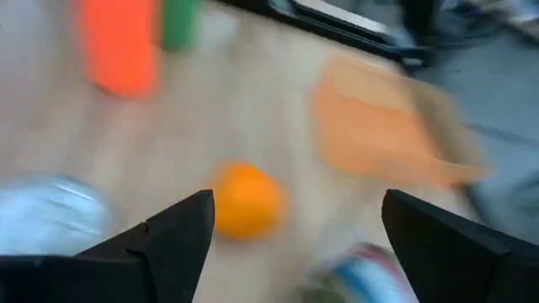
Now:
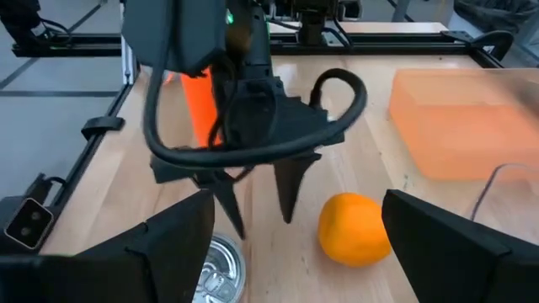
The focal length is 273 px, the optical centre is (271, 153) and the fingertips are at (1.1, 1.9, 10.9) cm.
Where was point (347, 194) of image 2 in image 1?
[244, 164]
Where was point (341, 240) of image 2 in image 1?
[230, 208]
